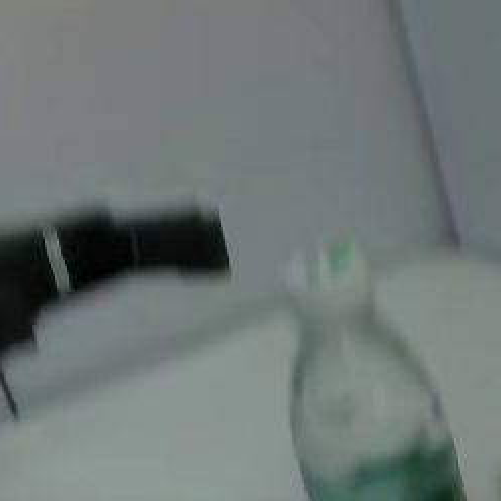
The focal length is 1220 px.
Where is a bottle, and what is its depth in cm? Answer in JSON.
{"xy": [388, 491], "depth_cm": 44.6}
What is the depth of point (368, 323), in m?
0.441
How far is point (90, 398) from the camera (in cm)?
86.7
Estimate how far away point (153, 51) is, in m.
0.829
